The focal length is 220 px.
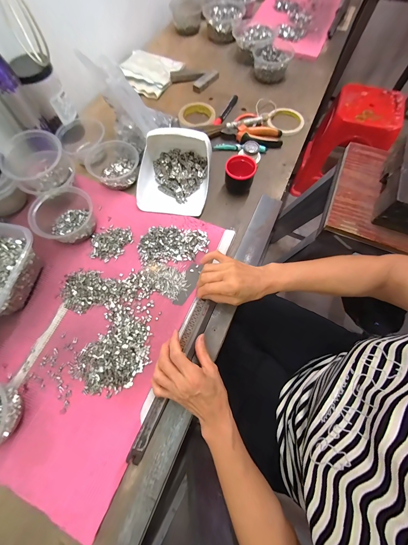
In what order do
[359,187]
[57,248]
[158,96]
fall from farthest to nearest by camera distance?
[158,96]
[359,187]
[57,248]

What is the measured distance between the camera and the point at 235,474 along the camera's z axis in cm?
29.9

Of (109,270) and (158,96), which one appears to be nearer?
(109,270)

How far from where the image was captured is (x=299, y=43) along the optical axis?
68.8 cm

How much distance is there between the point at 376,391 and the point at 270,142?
55.0 centimetres

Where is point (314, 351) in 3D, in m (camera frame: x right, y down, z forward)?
(0.272, 0.194, 0.544)

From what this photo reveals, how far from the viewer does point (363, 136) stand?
988mm

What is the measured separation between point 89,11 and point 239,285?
80.8 centimetres

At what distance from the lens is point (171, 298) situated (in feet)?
1.36

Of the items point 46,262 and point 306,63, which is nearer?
point 46,262

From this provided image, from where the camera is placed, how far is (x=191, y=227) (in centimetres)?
47.2

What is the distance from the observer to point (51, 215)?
0.47m

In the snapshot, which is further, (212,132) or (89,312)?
(212,132)

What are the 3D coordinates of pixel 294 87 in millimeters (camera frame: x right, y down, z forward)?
(262, -533, 638)

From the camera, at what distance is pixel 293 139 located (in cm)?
57.1

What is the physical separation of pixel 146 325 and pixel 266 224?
317mm

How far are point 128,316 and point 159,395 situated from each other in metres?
0.14

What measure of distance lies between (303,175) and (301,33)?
0.64 m

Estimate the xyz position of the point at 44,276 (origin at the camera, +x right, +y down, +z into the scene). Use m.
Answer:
(-0.313, 0.007, 0.434)

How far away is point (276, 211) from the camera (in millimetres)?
487

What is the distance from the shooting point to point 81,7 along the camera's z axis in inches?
21.71

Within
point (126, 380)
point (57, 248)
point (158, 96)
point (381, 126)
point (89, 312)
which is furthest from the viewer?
point (381, 126)

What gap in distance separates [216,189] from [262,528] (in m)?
0.56
